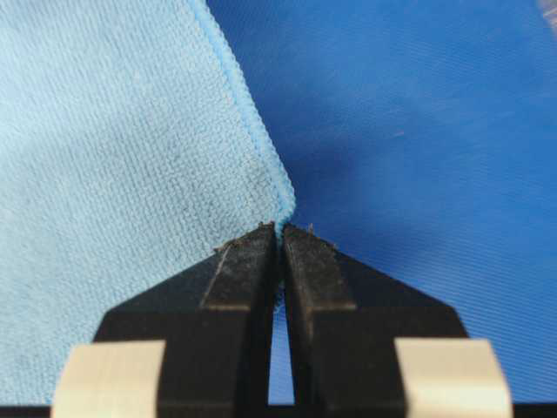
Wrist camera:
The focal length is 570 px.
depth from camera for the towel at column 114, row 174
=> The camera is 18.7 centimeters from the towel at column 114, row 174.
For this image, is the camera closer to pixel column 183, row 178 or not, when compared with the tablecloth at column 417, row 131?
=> yes
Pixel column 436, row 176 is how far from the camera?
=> Close to 20.9 centimeters.
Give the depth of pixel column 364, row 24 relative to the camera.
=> Roughly 21.9 centimeters.
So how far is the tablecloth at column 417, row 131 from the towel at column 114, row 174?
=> Close to 11.1 centimeters.
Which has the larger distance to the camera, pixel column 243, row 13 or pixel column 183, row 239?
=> Probably pixel column 243, row 13.
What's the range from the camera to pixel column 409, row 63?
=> About 21.8 centimeters from the camera.
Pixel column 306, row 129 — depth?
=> Roughly 21.2 centimeters.
